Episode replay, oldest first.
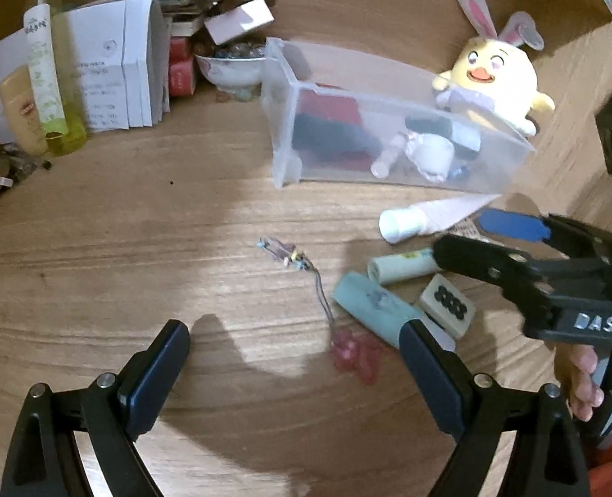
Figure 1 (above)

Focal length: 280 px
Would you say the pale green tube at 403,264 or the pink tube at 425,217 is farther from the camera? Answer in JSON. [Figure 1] {"result": "pink tube"}
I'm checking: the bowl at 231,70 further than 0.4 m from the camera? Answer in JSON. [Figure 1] {"result": false}
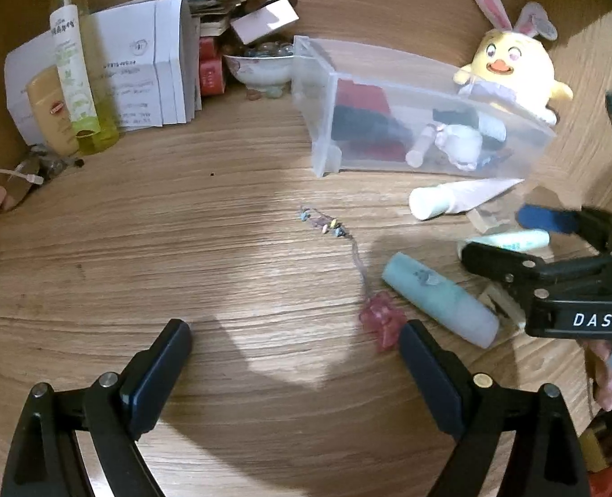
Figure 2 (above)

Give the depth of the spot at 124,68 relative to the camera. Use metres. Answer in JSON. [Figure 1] {"result_m": 0.165}
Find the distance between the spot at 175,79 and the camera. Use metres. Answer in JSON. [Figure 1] {"result_m": 0.234}
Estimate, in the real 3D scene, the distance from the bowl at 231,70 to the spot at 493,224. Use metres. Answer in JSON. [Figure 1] {"result_m": 0.294}
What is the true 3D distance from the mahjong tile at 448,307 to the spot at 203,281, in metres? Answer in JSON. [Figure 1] {"result_m": 0.134}
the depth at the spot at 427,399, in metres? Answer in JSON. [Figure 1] {"result_m": 0.080}
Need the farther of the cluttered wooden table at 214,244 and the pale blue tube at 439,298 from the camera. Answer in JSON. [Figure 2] {"result": "cluttered wooden table"}
